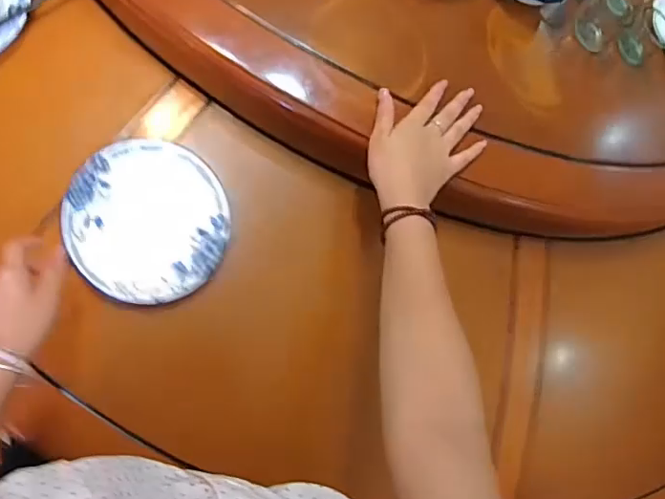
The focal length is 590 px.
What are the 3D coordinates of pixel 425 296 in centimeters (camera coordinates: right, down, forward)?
(6.9, 3.5, 42.7)

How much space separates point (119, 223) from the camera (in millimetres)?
545

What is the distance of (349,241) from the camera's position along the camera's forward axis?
60.5cm

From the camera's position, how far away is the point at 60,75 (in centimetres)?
54.9

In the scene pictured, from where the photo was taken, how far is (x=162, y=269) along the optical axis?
544 mm

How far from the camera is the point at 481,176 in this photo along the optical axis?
1.905 feet

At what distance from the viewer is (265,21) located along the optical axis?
21.67 inches

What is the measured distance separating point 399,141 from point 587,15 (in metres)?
0.35

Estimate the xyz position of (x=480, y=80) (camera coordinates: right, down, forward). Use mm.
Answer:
(163, -169, 592)

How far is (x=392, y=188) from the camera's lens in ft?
1.67

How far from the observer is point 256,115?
22.23 inches

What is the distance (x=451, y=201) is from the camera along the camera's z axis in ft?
1.88

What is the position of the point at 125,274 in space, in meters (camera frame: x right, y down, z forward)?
(-0.195, 0.026, 0.535)
